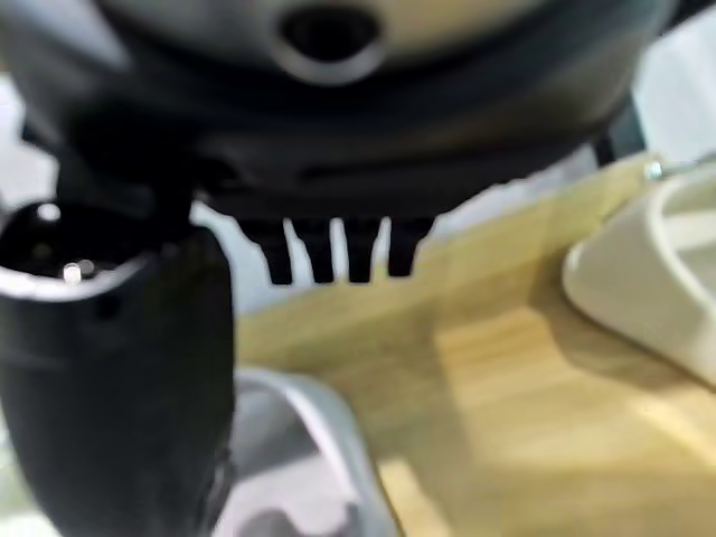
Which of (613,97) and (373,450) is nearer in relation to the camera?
(613,97)

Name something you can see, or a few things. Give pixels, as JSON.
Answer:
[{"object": "grey slipper", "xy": [302, 449]}]

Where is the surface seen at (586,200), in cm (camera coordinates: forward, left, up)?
(24.6, -16.9, 5.8)

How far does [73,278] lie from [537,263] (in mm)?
277

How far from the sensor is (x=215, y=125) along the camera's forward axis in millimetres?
48

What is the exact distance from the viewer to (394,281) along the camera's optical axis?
0.287 metres

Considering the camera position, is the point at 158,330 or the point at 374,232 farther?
the point at 374,232

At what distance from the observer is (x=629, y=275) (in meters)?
0.153

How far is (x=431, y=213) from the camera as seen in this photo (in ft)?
0.253

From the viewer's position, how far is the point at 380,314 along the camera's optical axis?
0.294 m

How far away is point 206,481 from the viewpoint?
87 millimetres

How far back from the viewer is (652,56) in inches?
9.57

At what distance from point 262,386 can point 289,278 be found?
0.076 m

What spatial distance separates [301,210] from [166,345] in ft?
0.126

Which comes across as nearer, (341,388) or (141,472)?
(141,472)

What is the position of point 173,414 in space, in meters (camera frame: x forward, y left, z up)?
(0.072, 0.039, -0.028)

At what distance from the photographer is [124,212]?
64mm
